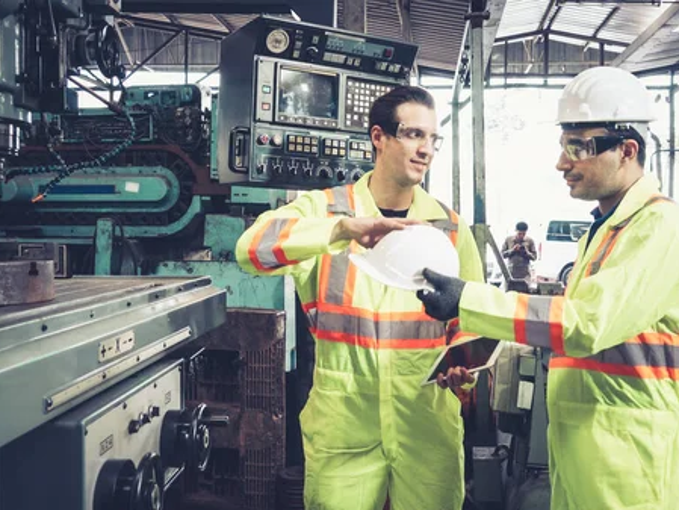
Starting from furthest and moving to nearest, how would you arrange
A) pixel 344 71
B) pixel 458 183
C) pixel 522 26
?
pixel 522 26, pixel 458 183, pixel 344 71

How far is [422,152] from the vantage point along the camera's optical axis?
1.62 m

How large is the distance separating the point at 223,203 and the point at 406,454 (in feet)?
4.21

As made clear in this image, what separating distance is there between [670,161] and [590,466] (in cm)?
988

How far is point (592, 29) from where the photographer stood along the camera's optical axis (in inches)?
359

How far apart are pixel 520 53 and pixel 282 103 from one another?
9865 mm

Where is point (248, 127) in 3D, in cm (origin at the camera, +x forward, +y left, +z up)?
(213, 31, 44)

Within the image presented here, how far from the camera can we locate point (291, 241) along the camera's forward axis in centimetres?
136

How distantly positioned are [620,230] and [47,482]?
3.85 feet

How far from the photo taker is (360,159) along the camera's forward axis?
222 cm

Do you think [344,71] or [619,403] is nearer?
[619,403]

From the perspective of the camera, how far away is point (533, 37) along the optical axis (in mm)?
10206

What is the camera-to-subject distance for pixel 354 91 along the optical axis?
2201 millimetres

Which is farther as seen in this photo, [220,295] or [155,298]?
[220,295]

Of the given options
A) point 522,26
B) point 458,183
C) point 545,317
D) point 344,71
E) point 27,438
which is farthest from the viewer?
point 522,26

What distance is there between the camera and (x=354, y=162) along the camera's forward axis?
221 cm

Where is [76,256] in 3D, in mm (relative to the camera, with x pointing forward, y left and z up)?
(2478, 1035, -6)

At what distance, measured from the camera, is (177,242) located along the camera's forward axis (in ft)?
7.92

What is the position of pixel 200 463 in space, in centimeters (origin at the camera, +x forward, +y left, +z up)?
(133, 30, -44)

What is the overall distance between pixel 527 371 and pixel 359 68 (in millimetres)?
1253

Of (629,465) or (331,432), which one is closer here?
(629,465)

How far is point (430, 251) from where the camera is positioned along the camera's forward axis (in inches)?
48.3

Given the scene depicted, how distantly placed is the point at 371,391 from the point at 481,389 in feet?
4.12
